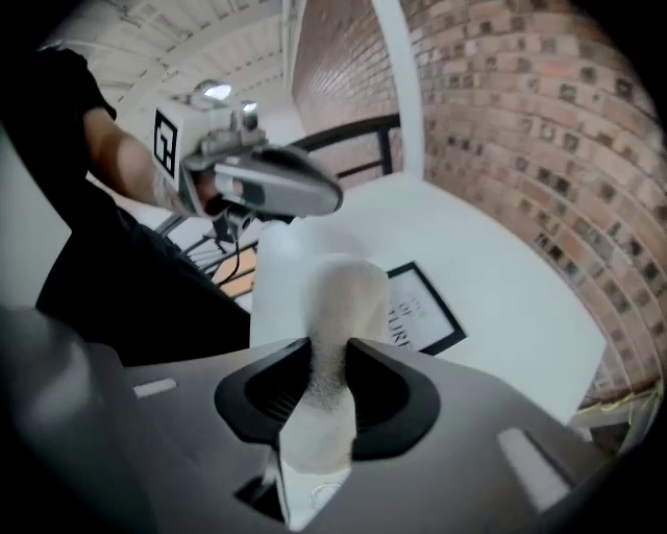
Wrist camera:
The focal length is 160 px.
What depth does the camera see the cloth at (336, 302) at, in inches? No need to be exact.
about 4 in
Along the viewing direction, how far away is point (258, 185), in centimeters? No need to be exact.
about 11 cm
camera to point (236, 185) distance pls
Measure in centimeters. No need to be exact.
about 11 cm
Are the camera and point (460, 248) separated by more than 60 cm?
no
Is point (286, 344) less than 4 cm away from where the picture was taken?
no
